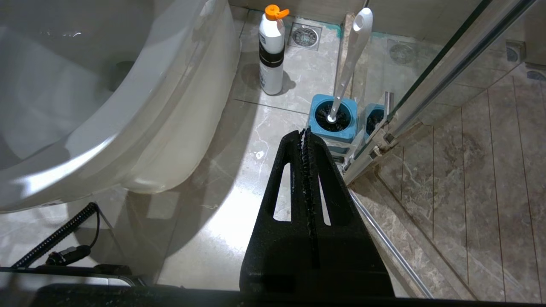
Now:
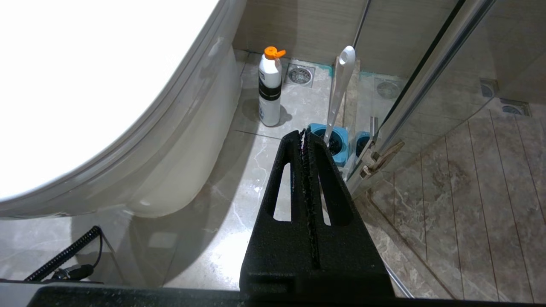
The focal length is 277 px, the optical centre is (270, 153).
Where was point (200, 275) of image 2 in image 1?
[201, 252]
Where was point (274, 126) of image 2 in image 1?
[276, 94]
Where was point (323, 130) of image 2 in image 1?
[330, 102]
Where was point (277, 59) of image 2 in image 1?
[280, 19]
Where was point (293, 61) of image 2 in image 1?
[298, 20]
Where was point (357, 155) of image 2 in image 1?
[368, 133]
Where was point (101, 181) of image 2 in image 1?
[80, 171]
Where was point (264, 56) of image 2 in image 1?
[265, 16]
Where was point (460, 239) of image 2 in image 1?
[469, 217]
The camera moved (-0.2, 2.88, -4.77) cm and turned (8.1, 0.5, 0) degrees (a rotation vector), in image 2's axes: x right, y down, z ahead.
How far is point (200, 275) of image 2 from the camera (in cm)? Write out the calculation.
In image 1: (201, 252)
Lens distortion: small
Corrected for the turn = (201, 252) rotated by (-8.1, -0.5, 0) degrees = (194, 299)
Shift in y = 299 - 275 = 24 px
Pixels from centre = 299 - 153 = 146 px
Depth = (focal length * move down - pixels from centre * move ahead) / shift = (277 * 2.88 - 146 * (-4.77)) / 24 = (797.76 - (-696.42)) / 24 = 1494.18 / 24 = 62.3 cm
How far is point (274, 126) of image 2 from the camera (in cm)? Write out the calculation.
In image 1: (276, 94)
Lens distortion: small
Corrected for the turn = (276, 94) rotated by (-8.1, -0.5, 0) degrees = (273, 134)
Shift in y = 134 - 126 = 8 px, too small to triangulate
Estimated depth: about 83.7 cm
